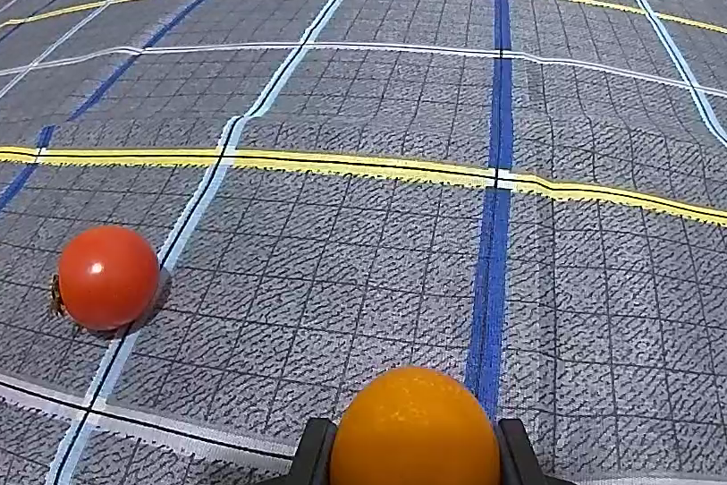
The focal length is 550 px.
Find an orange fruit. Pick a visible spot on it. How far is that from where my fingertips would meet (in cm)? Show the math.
Where the fingertips would meet: at (413, 446), depth ≈ 12.9 cm
Orange fruit: at (416, 449), depth ≈ 9.4 cm
Forward = object depth − fingertip depth = 9.4 − 12.9 = -3.5 cm
Right of the fingertips ≈ 0.0 cm
Down from the fingertips ≈ -1.0 cm
Total distance = √(forward² + right² + down²) = √((-3.5)² + 0.0² + (-1.0)²) = 3.6 cm
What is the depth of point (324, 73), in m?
0.242
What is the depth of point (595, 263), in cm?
16.4
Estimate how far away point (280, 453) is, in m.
0.126
